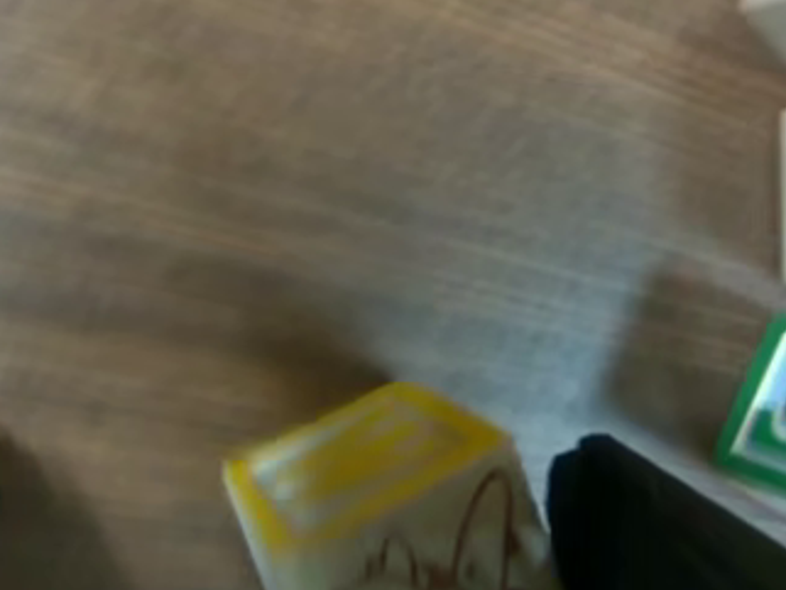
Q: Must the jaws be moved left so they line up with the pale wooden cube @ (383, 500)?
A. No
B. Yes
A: A
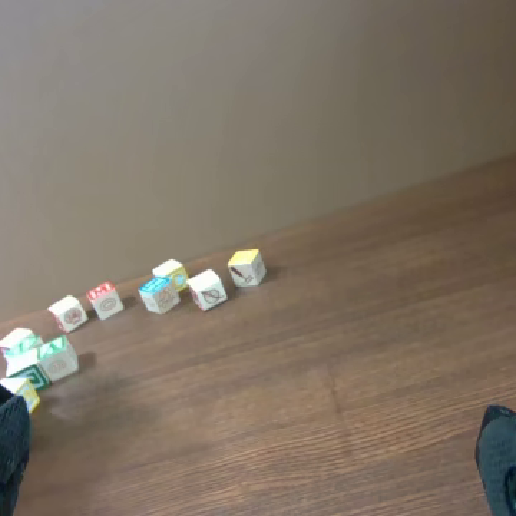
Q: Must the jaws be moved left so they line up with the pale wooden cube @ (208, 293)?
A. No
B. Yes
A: B
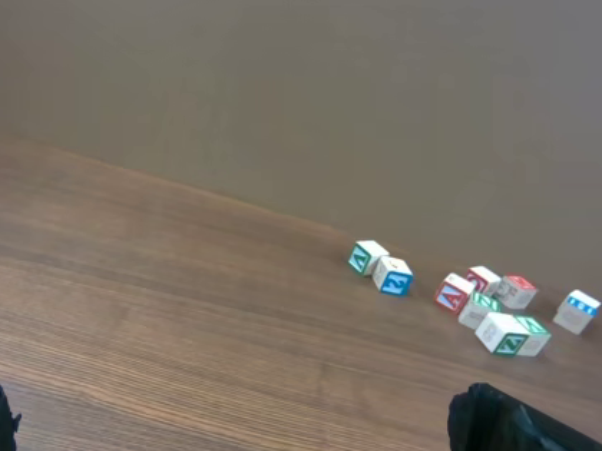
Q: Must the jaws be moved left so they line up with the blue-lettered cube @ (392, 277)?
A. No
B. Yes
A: A
